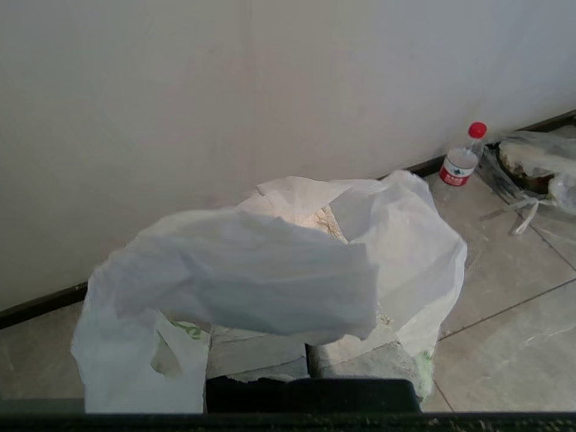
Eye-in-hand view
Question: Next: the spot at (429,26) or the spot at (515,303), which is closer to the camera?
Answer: The spot at (429,26).

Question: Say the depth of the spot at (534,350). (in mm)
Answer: 771 millimeters.

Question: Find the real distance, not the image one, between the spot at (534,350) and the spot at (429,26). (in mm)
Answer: 628 millimeters.

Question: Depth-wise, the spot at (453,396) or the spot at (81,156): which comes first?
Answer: The spot at (81,156).

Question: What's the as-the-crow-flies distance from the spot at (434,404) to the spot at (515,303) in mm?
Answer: 291 millimeters.

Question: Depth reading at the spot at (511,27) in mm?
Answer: 766 millimeters.

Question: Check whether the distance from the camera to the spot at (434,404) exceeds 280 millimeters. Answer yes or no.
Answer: Yes.

